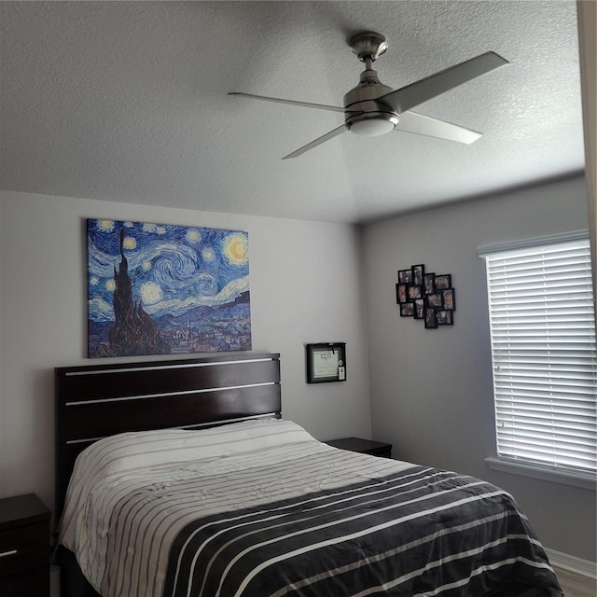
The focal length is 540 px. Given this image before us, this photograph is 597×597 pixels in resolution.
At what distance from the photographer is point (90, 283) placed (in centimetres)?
354

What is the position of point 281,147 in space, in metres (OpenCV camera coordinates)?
(-0.09, -0.77, 2.78)

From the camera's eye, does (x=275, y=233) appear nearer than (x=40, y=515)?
No

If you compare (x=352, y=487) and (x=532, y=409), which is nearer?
(x=352, y=487)

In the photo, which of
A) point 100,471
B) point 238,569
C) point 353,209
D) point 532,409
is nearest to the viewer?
point 238,569

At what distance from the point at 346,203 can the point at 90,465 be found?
2.49 m

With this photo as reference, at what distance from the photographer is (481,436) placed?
3.94 meters

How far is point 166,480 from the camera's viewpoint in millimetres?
2861

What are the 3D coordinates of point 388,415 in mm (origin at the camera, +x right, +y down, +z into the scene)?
(783, 1018, 4699)

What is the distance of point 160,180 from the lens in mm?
3266

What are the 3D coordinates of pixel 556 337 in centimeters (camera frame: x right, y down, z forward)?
(166, 25, 348)

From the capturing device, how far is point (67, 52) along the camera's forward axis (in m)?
1.80

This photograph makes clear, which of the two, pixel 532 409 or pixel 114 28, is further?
pixel 532 409

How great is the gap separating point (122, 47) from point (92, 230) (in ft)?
6.50

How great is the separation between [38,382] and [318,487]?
186 centimetres

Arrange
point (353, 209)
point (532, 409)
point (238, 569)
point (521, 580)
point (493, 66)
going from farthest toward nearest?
point (353, 209) → point (532, 409) → point (521, 580) → point (238, 569) → point (493, 66)

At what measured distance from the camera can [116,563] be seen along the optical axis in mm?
2461

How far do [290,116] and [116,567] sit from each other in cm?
217

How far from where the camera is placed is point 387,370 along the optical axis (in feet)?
15.5

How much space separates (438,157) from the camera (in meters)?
3.02

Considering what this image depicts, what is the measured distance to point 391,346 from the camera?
4.69 meters

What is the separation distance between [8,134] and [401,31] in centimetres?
180

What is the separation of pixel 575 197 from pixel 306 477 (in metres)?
2.40
